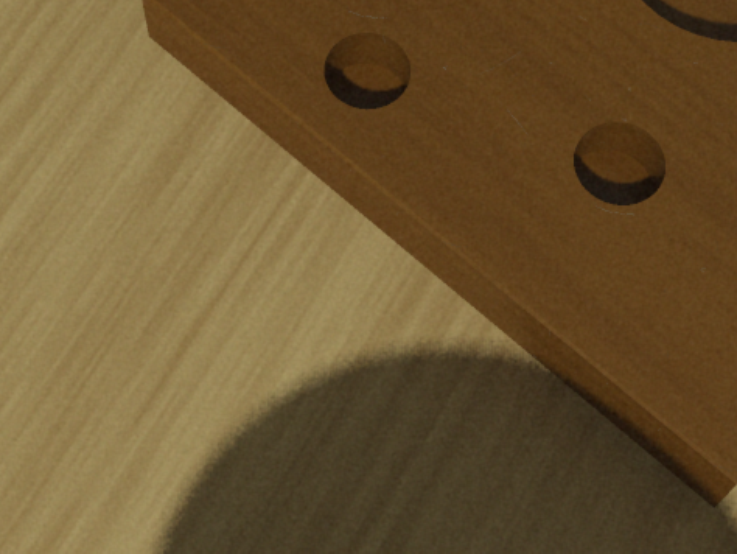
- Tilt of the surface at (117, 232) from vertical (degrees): 90°
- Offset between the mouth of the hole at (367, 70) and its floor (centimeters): 1.0 cm
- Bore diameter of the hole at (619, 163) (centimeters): 1.4 cm
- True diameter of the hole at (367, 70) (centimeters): 1.4 cm
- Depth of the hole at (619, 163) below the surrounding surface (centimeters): 1.0 cm
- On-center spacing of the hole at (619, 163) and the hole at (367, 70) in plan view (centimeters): 4.1 cm
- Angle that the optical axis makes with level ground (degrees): 69°
